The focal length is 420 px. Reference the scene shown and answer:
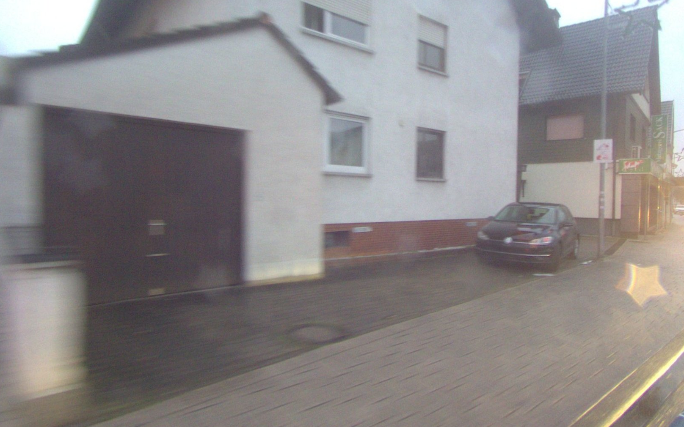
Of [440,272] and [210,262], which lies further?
[440,272]

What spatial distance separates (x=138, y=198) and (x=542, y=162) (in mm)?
20058

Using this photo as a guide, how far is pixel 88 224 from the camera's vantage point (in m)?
5.17

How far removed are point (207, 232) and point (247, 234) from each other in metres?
0.60

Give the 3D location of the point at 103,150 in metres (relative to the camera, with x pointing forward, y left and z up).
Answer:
(5.23, 2.92, 0.75)

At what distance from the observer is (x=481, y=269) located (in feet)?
27.9

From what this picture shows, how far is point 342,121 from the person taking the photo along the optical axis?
9725mm

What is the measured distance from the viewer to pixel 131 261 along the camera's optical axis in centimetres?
549

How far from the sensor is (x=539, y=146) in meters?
20.9

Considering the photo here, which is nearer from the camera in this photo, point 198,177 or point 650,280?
point 198,177

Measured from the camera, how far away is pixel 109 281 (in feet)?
17.3

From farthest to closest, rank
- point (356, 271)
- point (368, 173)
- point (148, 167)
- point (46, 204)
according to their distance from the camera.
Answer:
point (368, 173) > point (356, 271) > point (148, 167) > point (46, 204)

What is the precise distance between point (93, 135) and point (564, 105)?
68.0 ft

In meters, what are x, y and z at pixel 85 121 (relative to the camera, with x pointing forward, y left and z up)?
(5.12, 3.06, 1.06)

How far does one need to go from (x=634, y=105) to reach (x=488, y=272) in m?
16.2

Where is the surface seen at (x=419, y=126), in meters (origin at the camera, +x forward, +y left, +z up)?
(10.91, -2.04, 2.19)

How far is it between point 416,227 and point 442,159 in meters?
2.11

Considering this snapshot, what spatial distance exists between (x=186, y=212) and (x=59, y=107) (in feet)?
6.14

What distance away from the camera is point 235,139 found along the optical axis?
6347mm

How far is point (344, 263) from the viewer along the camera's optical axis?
8.85m

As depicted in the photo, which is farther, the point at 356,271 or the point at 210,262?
the point at 356,271

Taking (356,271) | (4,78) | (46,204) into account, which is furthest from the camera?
(356,271)

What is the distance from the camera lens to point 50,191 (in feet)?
16.1
